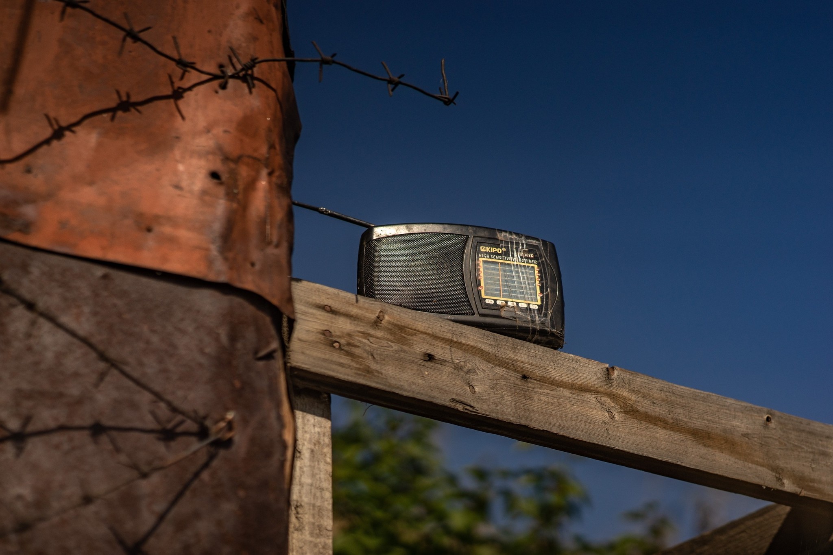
Based on the photo, the length of the dusty radio casing is estimated at 8in.
Looking through the camera, the telescopic antenna is about 46in away.
